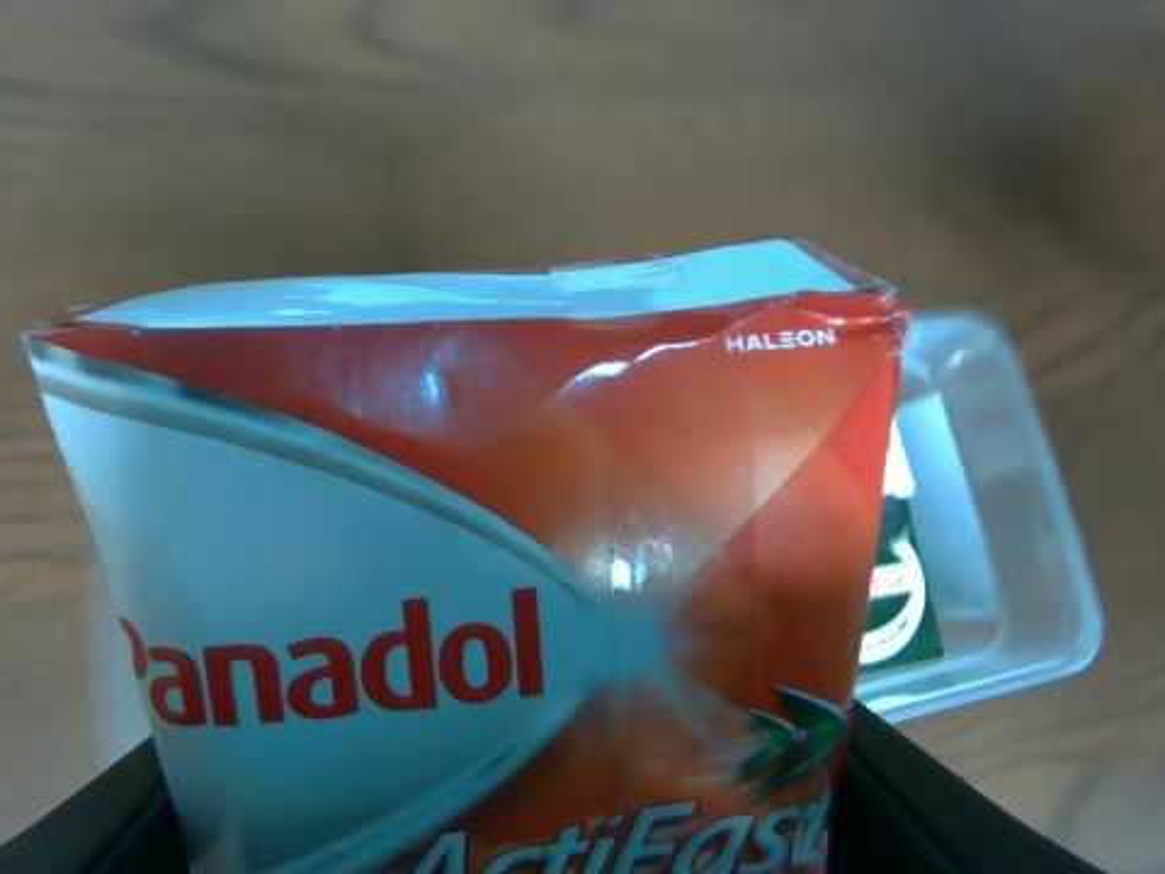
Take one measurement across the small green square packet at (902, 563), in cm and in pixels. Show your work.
True size ≈ 9.2 cm
Edge pixels: (902, 443), (902, 666)
Size in the image = 666 − 443 = 223 px
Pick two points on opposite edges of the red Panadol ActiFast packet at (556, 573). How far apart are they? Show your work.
True size ≈ 6.3 cm
Edge pixels: (116, 608), (873, 549)
Size in the image = √((873 − 116)² + (608 − 549)²) = 759 px
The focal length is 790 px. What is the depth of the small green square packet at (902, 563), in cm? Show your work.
Distance from the camera = focal length × true size ÷ size in the image = 790 × 9.2 ÷ 223 = 32.6 cm
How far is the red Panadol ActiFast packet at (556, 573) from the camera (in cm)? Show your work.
Distance from the camera = focal length × true size ÷ size in the image = 790 × 6.3 ÷ 759 = 6.6 cm
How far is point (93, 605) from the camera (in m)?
0.299
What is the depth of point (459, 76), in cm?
39.0
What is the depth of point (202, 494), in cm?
5.9
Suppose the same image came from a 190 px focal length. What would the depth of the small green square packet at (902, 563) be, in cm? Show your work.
Distance from the camera = focal length × true size ÷ size in the image = 190 × 9.2 ÷ 223 = 7.8 cm
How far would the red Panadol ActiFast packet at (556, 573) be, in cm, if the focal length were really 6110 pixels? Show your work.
Distance from the camera = focal length × true size ÷ size in the image = 6110 × 6.3 ÷ 759 = 50.7 cm
